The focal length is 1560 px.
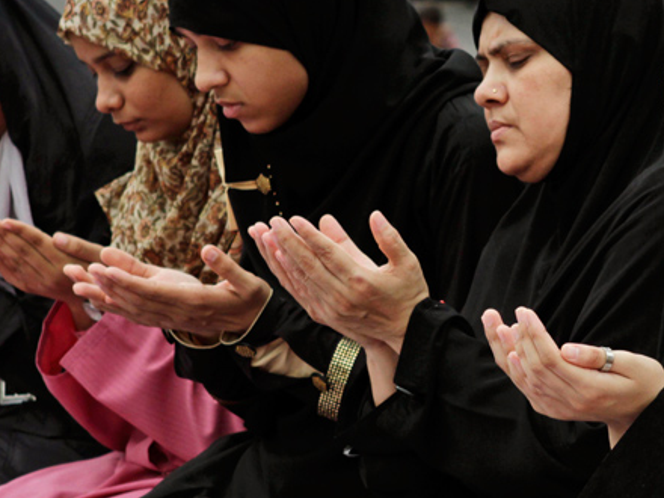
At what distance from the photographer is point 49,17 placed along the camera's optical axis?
3.48 metres

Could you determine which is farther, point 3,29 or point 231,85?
point 3,29

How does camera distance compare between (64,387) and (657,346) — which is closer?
(657,346)

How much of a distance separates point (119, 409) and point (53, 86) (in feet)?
2.51

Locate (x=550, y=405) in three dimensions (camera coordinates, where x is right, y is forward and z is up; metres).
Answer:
(0.26, 1.84, -0.19)

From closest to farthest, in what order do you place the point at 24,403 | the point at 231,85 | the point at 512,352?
the point at 512,352, the point at 231,85, the point at 24,403

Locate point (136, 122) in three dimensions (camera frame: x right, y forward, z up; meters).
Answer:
(-0.37, 3.00, 0.24)

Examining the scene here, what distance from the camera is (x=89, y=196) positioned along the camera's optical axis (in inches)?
131

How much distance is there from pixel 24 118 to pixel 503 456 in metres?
1.65

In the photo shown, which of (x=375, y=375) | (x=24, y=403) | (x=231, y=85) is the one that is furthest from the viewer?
(x=24, y=403)

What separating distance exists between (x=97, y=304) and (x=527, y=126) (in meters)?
0.76

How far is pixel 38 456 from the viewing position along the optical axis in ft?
10.9

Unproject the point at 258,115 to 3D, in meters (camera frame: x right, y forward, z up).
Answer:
(-0.12, 2.72, 0.23)

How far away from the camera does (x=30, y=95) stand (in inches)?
132

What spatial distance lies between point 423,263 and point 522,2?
1.96 ft

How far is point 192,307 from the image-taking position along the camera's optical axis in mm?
2474

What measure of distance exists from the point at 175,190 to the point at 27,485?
67 centimetres

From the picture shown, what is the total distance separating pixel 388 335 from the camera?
7.17 ft

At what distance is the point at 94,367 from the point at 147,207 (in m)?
0.32

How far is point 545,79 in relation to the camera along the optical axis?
2266 mm

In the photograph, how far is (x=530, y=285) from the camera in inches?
91.1

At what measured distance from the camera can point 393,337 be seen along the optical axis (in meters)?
2.18

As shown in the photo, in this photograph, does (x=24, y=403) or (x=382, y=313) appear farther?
(x=24, y=403)
